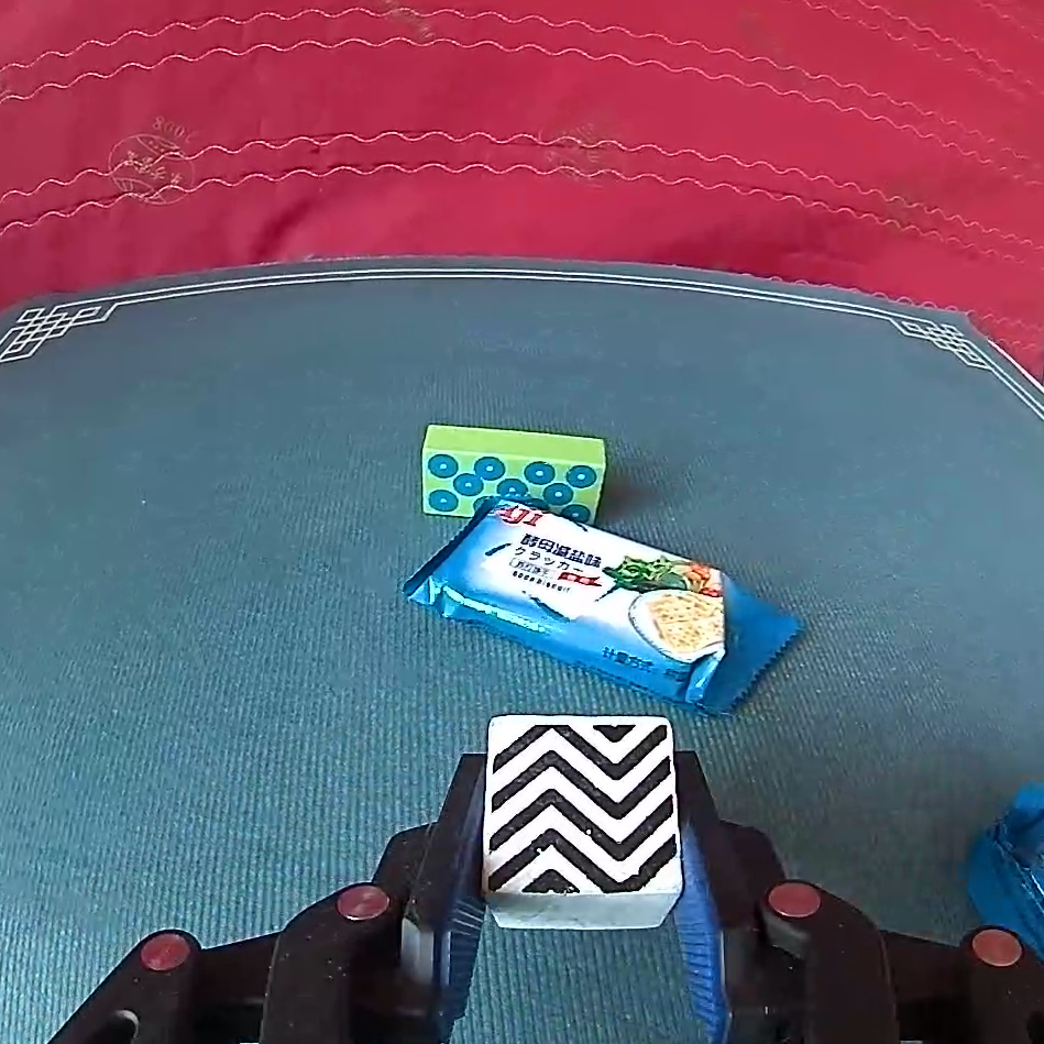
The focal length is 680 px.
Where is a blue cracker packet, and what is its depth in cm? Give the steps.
Pixel: (603, 600)
Opposite edges: (450, 543), (769, 664)
Size in the image = √((769 - 450)² + (664 - 543)²) = 341 px
Physical size ≈ 10.1 cm
Depth = focal length × physical size / size in the image = 680 × 10.1 / 341 = 20.1 cm
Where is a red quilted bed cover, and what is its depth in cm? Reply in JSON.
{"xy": [471, 44], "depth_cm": 35.9}
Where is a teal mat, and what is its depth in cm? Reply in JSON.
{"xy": [86, 649], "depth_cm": 17.3}
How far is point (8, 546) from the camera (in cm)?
19.3
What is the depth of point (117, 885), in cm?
13.0
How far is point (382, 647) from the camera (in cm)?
19.4
